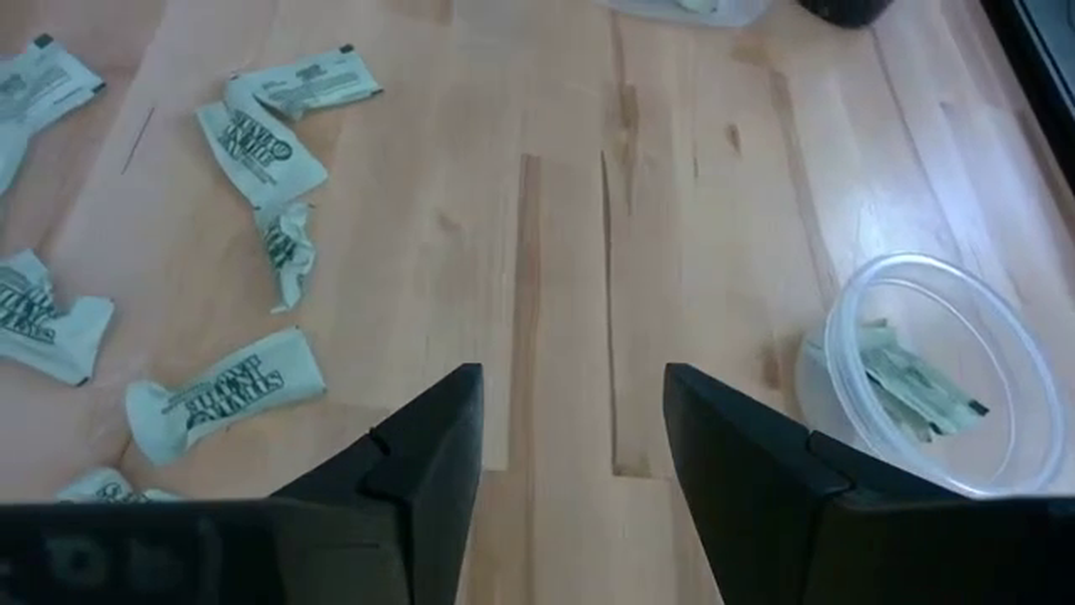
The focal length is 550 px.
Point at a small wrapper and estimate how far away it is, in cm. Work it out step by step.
Position in the image: (326, 81)
Endpoints: (258, 100), (367, 70)
Size in pixels = sqrt((367 - 258)^2 + (100 - 70)^2) = 113 px
True size: about 5.4 cm
Distance = focal length * true size / size in pixels = 550 * 5.4 / 113 = 26.3 cm
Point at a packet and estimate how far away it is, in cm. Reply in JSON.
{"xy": [266, 377], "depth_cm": 19.9}
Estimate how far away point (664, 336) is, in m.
0.253
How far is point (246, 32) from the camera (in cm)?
26.4
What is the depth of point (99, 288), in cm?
20.0
